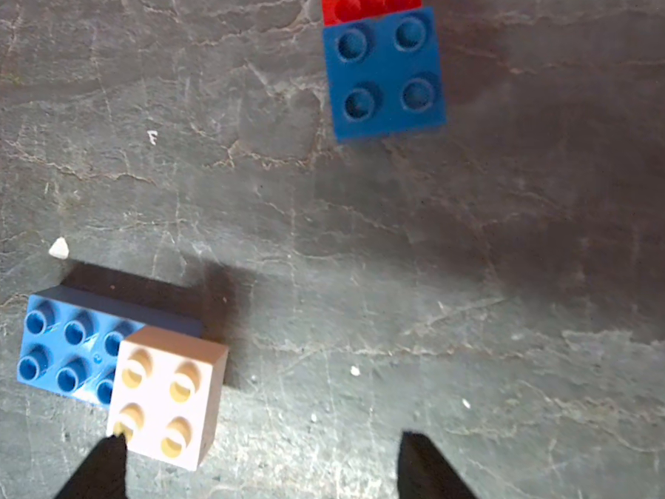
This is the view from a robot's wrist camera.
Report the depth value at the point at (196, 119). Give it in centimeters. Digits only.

18.5

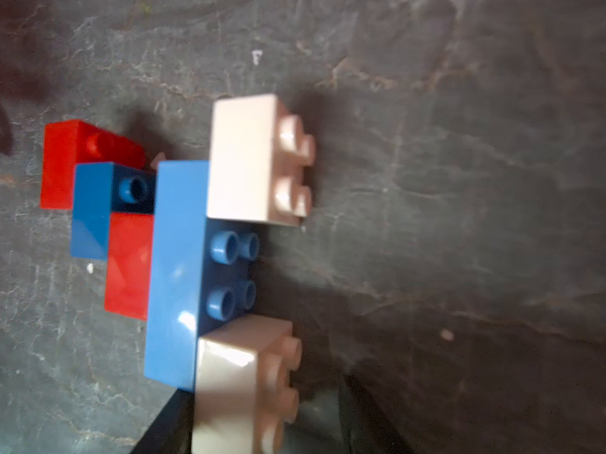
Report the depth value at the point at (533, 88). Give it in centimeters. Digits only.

9.1

